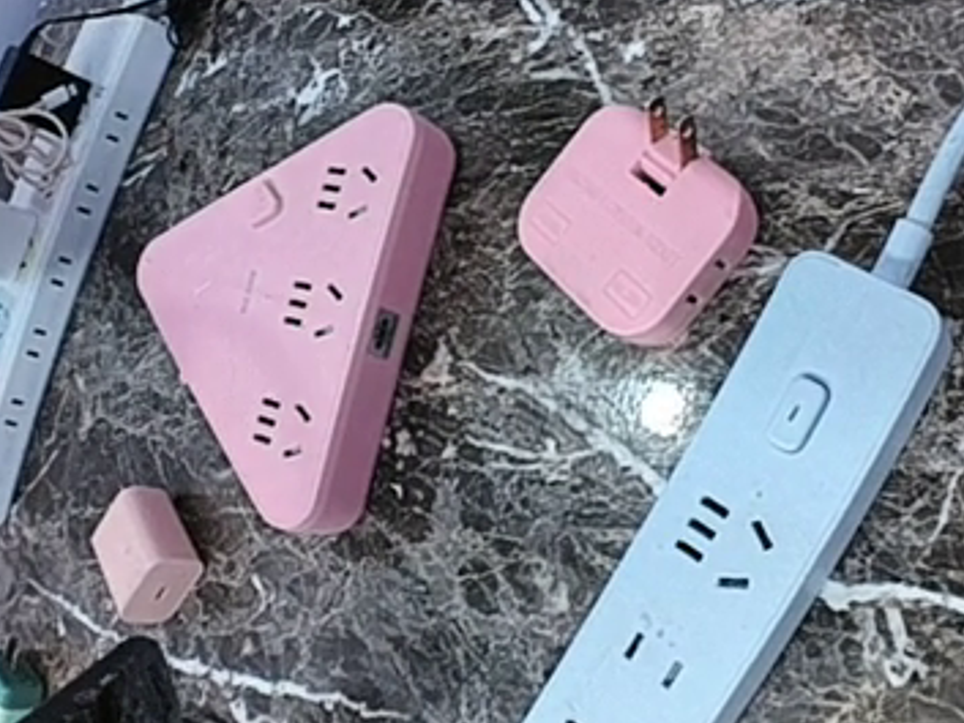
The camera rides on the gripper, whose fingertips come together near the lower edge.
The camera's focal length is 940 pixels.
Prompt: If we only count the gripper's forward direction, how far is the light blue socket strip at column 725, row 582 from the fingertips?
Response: 3.6 in

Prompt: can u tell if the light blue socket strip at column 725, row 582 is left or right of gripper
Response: right

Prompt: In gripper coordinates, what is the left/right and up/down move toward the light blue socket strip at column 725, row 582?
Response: right by 1.4 in and down by 3.2 in

